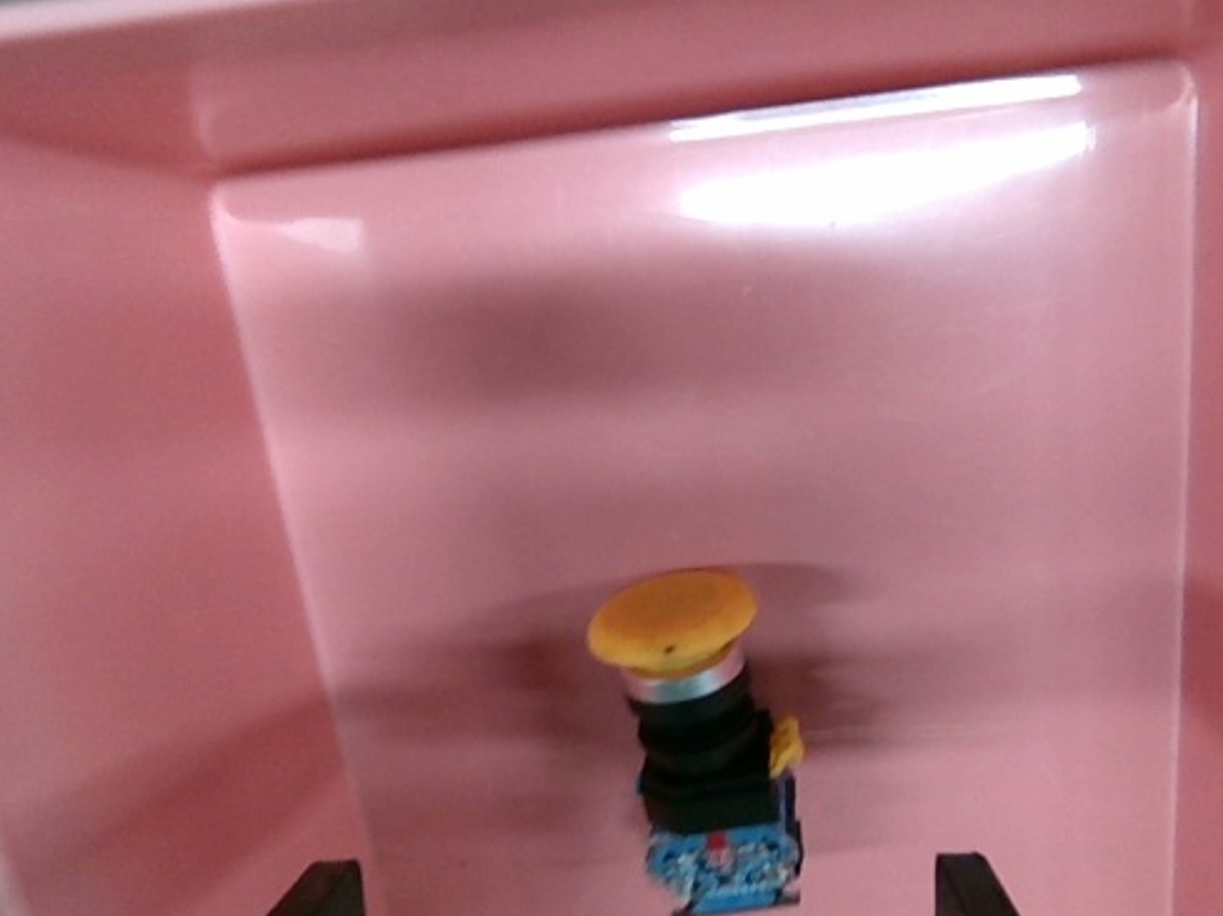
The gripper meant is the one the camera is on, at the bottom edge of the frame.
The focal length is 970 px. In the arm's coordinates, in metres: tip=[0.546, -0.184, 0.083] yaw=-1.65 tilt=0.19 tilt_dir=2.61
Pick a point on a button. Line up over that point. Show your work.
Button: pixel (699, 744)
Where the gripper would land: (688, 706)
Gap right in the image: about 0.002 m
Gap up in the image: about -0.011 m
Image right, in the arm's axes = (cos(yaw), sin(yaw)) = (cos(-1.65), sin(-1.65)) = (-0.079, -0.997)
Image up, in the arm's axes = (-sin(yaw), cos(yaw)) = (0.997, -0.079)
Move = gap right * image right + gap up * image up = 0.002 * (-0.079, -0.997) + (-0.011) * (0.997, -0.079) = (-0.011, -0.001) m
New position = tip + move = (0.546, -0.184) + (-0.011, -0.001) = (0.535, -0.185) m
Distance to move = sqrt((-0.011)^2 + (-0.001)^2) = 0.011 m
Already lined up (within 0.02 m)? 0.011 < 0.02, so yes
